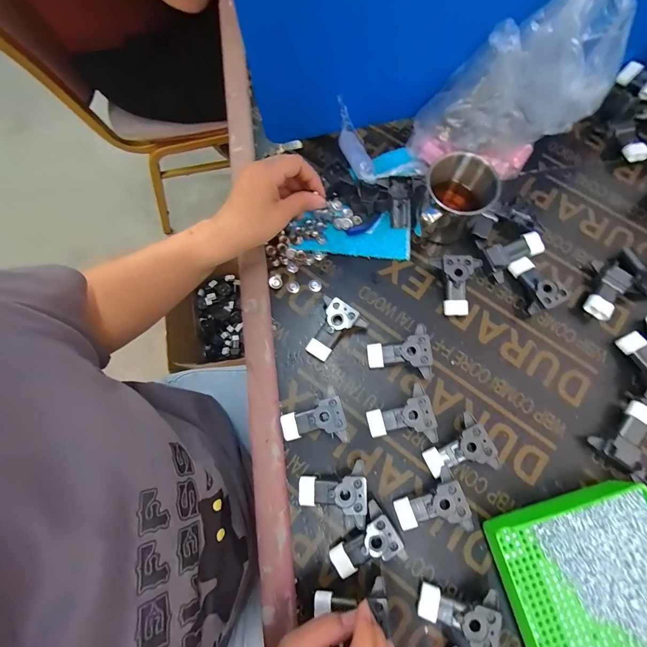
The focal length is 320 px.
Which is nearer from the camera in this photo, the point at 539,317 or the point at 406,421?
the point at 406,421

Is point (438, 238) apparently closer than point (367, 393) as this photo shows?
No

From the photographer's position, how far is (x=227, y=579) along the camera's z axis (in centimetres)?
26.1

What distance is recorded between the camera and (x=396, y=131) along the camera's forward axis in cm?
44.6

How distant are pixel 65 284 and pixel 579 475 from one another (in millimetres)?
526

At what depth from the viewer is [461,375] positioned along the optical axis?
35.4 centimetres

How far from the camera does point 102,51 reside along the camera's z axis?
0.71m

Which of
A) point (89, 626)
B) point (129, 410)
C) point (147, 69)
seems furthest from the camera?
point (147, 69)

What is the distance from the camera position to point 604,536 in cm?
28.2

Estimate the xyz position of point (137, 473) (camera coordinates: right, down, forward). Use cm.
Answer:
(-12.2, 9.8, 21.4)

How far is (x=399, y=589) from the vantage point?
0.30m

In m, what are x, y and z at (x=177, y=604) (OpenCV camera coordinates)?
(-0.093, 0.180, 0.207)

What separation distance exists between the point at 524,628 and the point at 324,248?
1.378 feet

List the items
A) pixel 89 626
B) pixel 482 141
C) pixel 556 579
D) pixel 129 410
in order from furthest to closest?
pixel 482 141 → pixel 556 579 → pixel 129 410 → pixel 89 626

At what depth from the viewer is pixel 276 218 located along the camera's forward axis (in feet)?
1.09

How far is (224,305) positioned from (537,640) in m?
0.93

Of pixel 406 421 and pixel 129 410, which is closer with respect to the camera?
pixel 129 410

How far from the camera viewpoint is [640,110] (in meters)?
0.42

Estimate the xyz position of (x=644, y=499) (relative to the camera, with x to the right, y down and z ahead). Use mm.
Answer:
(290, 159, 284)

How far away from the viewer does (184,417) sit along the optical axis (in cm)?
39.7

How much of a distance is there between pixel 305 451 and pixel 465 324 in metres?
0.23

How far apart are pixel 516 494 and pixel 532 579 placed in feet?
0.23

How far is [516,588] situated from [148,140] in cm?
109.3
